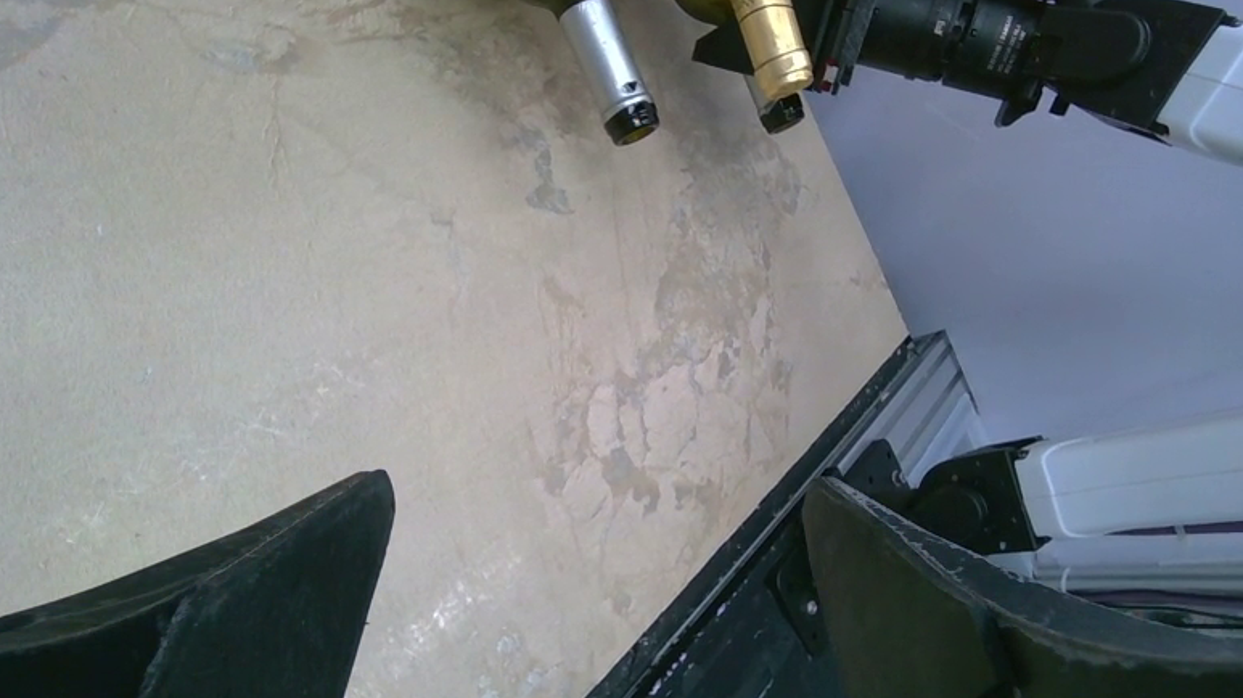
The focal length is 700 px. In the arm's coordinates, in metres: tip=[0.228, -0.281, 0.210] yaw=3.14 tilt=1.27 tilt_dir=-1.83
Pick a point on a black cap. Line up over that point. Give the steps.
Black cap: pixel (634, 123)
Going straight down, the gripper lands at: (313, 552)
Offset right in the picture ≈ 0.098 m
Offset up in the picture ≈ 0.212 m
Picture right, in the arm's axes = (cos(yaw), sin(yaw)) = (cos(3.14), sin(3.14)) = (-1.000, 0.002)
Picture up, in the arm's axes = (-sin(yaw), cos(yaw)) = (-0.002, -1.000)
Move = offset right × picture right + offset up × picture up = 0.098 × (-1.000, 0.002) + 0.212 × (-0.002, -1.000) = (-0.098, -0.212) m
New position = tip + move = (0.228, -0.281) + (-0.098, -0.212) = (0.130, -0.493) m
Length of the move = √((-0.098)² + (-0.212)²) = 0.234 m
Lined up already (within 0.02 m)? 0.234 ≥ 0.02, so no
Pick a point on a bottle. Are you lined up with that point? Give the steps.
Bottle: pixel (595, 16)
Going straight down, the gripper lands at: (313, 552)
Offset right in the picture ≈ 0.068 m
Offset up in the picture ≈ 0.258 m
Picture right, in the arm's axes = (cos(yaw), sin(yaw)) = (cos(3.14), sin(3.14)) = (-1.000, 0.002)
Picture up, in the arm's axes = (-sin(yaw), cos(yaw)) = (-0.002, -1.000)
Move = offset right × picture right + offset up × picture up = 0.068 × (-1.000, 0.002) + 0.258 × (-0.002, -1.000) = (-0.069, -0.258) m
New position = tip + move = (0.228, -0.281) + (-0.069, -0.258) = (0.159, -0.539) m
Length of the move = √((-0.069)² + (-0.258)²) = 0.267 m
Lined up (within 0.02 m)? 0.267 ≥ 0.02, so no
